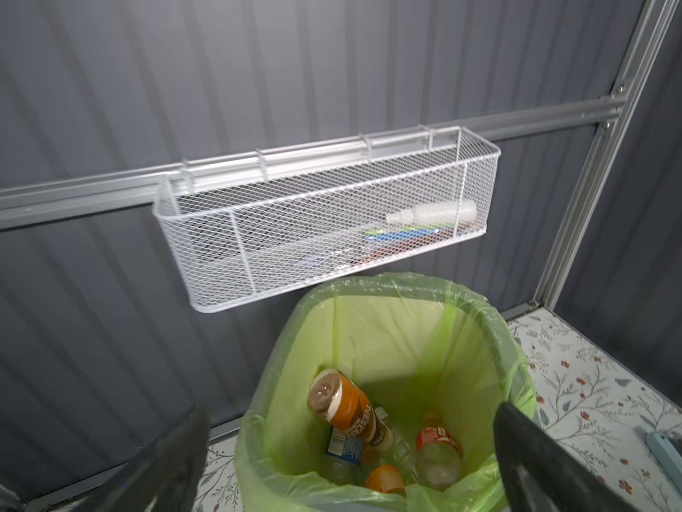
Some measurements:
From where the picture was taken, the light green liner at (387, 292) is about 39.9 centimeters away.
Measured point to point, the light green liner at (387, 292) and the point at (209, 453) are 44.0 centimeters apart.
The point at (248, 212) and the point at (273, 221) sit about 2.5 centimeters from each other.
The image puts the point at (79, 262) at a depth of 36.7 centimeters.
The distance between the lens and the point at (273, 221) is 28.8 centimeters.
